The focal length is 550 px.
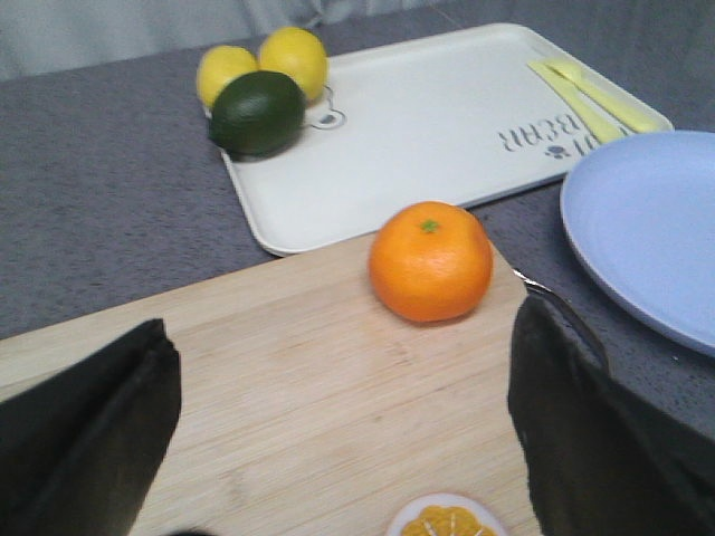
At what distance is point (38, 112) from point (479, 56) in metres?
0.459

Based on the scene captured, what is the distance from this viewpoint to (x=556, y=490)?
0.091 m

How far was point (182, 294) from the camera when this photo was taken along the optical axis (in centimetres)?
35.3

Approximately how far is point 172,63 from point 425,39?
0.283 meters

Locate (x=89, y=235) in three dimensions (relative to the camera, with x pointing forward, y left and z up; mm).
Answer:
(418, 204, 6)

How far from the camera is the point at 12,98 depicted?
0.565 metres

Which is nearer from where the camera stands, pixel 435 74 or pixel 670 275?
pixel 670 275

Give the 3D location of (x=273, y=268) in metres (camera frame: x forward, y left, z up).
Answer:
(0.368, 0.057, -0.017)

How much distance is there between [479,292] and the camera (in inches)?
12.41

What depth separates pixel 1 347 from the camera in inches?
12.81

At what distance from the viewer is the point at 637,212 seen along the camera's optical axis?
41.9cm

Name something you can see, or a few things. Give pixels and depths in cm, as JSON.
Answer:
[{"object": "dark green avocado", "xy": [258, 112], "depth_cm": 44.1}]

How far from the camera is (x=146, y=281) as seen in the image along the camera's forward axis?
0.382m

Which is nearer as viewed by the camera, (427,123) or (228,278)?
(228,278)

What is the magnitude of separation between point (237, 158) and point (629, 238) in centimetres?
32.1

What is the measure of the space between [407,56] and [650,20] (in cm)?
31.2

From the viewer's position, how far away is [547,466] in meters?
0.095

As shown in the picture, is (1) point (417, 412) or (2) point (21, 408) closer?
(2) point (21, 408)
